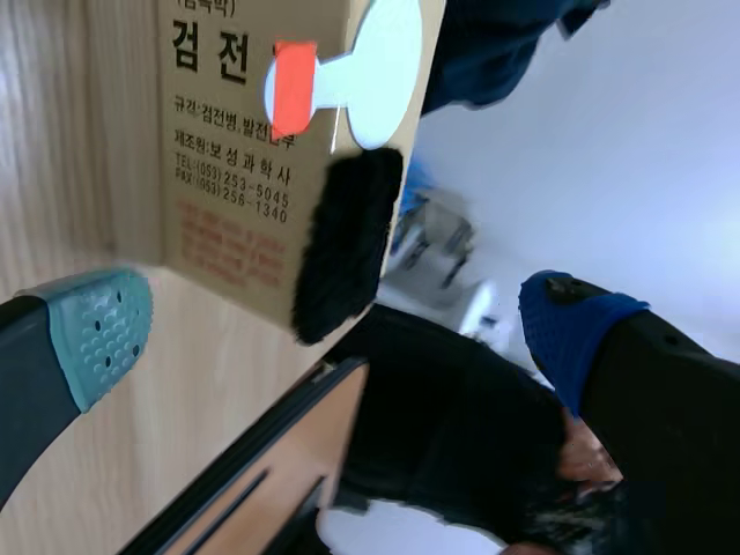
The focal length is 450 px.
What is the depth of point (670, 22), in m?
0.95
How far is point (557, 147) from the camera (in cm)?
142.3
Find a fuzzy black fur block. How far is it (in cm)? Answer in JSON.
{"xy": [341, 249], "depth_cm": 22.3}
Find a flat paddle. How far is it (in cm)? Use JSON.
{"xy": [377, 71], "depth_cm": 19.9}
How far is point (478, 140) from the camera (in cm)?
157.1
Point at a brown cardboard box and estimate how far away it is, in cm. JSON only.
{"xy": [219, 149], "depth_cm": 21.5}
